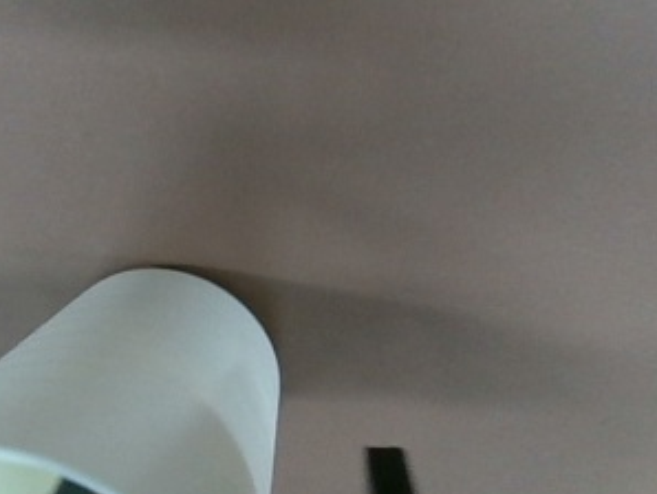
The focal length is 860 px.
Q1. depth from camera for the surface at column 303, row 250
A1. It's 201 mm away.

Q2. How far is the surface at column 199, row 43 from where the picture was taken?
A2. 182 mm from the camera.

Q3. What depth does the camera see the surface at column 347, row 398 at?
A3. It's about 217 mm away.

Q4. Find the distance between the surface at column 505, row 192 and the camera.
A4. The depth is 187 mm.

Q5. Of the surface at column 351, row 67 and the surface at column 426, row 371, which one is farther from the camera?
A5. The surface at column 426, row 371 lies farther out.

